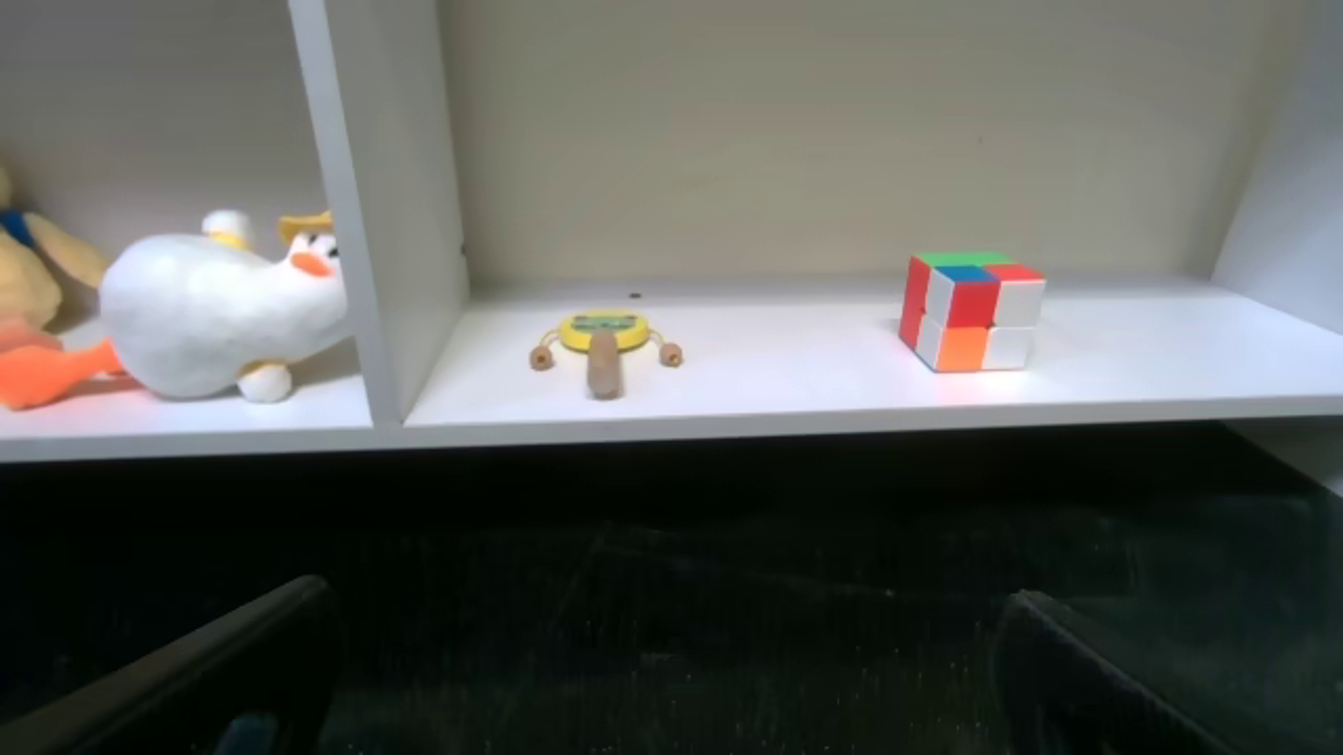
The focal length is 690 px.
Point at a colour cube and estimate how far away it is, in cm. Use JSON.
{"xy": [972, 292], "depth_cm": 33.9}
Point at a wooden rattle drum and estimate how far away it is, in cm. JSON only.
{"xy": [603, 334], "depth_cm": 37.5}
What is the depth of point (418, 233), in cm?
34.5
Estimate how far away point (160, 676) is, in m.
0.07
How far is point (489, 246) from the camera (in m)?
0.47
